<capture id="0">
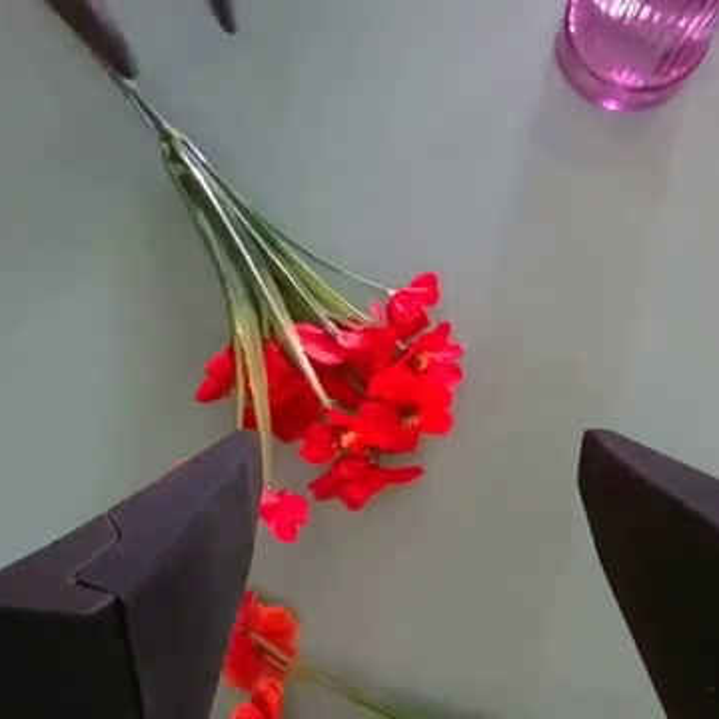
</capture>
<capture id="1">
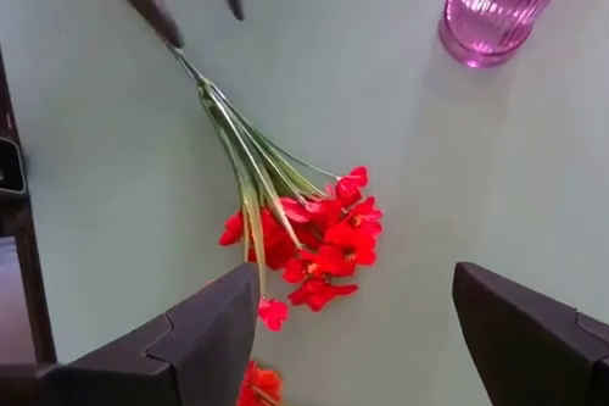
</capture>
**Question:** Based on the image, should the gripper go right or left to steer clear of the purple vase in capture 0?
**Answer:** left

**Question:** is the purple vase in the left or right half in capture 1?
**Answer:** right

